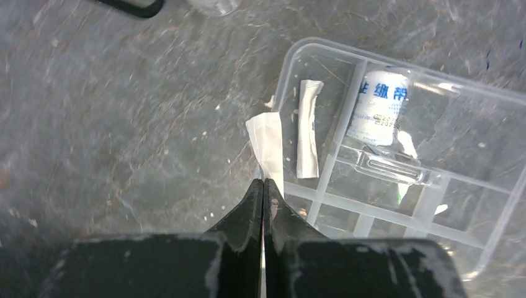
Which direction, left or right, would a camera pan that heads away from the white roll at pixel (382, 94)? left
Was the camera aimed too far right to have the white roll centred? no
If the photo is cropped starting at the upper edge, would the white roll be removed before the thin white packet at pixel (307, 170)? yes
